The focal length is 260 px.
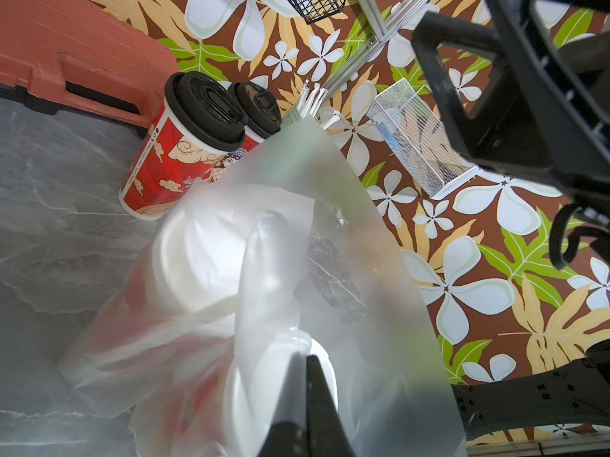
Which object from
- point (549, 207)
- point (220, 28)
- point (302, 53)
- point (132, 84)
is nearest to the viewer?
point (132, 84)

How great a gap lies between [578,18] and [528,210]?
1.230 feet

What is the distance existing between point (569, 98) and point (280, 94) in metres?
0.76

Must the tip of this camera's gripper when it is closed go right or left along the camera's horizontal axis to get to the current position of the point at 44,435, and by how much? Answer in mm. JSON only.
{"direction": "left", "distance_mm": 200}

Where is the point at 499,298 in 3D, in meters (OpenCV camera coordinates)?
(0.469, 0.159, 0.625)

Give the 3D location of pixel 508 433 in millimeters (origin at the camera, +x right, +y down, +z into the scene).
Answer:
(494, 467, 629)

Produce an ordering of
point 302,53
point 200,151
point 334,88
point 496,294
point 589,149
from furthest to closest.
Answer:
point 334,88, point 302,53, point 496,294, point 200,151, point 589,149

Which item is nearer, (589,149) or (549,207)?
(589,149)

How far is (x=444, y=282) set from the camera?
2.253 ft

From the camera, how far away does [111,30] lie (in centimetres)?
37.9

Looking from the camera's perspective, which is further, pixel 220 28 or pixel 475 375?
pixel 475 375

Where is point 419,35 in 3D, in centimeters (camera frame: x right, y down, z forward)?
(6.4, -10.1, 14.2)

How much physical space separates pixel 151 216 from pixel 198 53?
39.5 centimetres

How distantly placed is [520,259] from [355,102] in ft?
1.93

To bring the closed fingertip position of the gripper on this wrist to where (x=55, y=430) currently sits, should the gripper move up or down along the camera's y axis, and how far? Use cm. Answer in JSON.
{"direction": "down", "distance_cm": 10.0}

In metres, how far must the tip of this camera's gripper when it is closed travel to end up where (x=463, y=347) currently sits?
0.75

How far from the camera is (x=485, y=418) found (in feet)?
1.23

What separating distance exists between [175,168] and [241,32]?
1.415 feet

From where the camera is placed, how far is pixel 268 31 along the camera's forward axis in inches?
22.63

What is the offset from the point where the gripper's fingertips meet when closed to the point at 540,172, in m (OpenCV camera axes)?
(0.109, -0.074, 0.023)

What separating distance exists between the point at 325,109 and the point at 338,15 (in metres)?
0.26

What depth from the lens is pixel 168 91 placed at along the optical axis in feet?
0.77

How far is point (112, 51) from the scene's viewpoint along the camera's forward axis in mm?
360

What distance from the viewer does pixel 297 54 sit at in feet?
2.19

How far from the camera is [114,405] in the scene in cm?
23.2

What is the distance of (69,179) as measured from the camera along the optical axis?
29.5 centimetres
